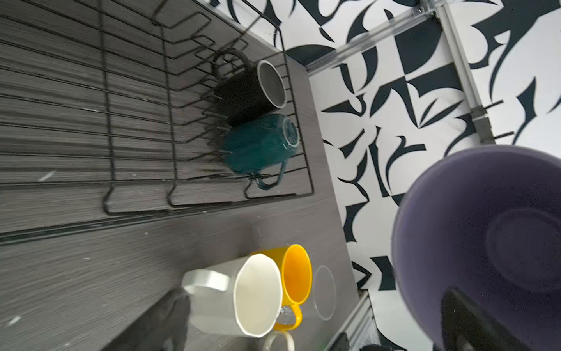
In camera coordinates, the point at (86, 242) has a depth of 29.8 cm.
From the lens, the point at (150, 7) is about 42.9 cm away.
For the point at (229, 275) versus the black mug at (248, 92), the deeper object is the black mug at (248, 92).
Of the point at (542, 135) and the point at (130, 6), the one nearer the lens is the point at (130, 6).
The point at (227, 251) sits 44.6 cm from the camera.
